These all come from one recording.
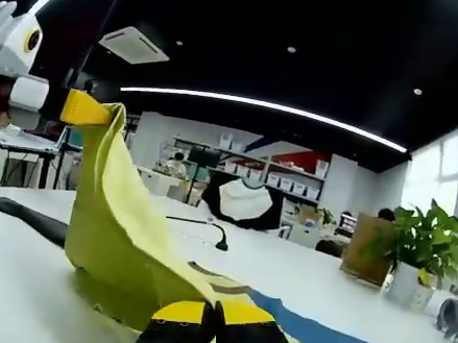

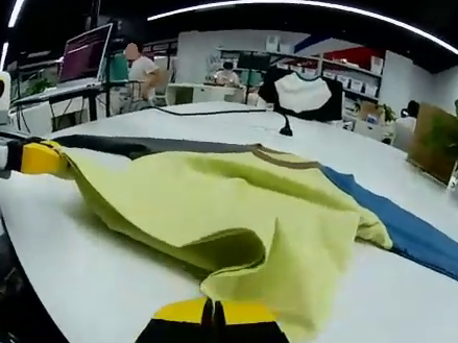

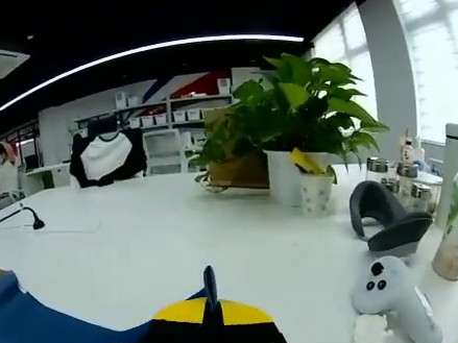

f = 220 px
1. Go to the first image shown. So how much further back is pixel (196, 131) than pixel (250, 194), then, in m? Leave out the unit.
4.58
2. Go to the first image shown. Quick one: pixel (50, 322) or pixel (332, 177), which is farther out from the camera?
pixel (332, 177)
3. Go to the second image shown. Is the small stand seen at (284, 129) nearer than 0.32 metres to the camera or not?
no
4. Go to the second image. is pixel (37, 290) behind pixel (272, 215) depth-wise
no
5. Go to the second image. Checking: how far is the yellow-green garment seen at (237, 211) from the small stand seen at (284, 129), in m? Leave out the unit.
0.42
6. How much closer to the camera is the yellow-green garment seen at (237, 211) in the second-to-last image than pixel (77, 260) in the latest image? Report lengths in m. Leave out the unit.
0.07
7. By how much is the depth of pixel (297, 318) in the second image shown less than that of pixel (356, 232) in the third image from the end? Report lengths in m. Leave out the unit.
0.67
